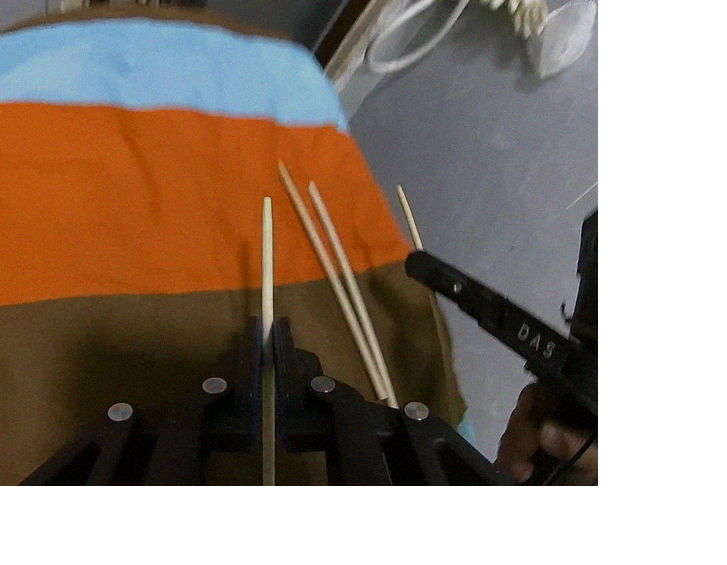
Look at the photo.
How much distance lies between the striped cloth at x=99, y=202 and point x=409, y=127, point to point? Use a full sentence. The Euclidean distance from the striped cloth at x=99, y=202 to point x=409, y=127 measures 79.5 centimetres.
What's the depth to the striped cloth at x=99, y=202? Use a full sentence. The depth at the striped cloth at x=99, y=202 is 14.2 centimetres.
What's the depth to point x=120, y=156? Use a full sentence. Point x=120, y=156 appears at a camera distance of 16.2 centimetres.
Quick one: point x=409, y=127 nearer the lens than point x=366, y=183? nope
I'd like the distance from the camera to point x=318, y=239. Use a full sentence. From the lens, point x=318, y=239 is about 21.2 centimetres away.
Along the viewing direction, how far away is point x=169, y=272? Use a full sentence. Measured from the camera, point x=169, y=272 is 14.7 centimetres away.
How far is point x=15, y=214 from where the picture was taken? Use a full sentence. The picture puts point x=15, y=214 at a depth of 10.9 centimetres.
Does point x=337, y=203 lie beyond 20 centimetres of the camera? yep
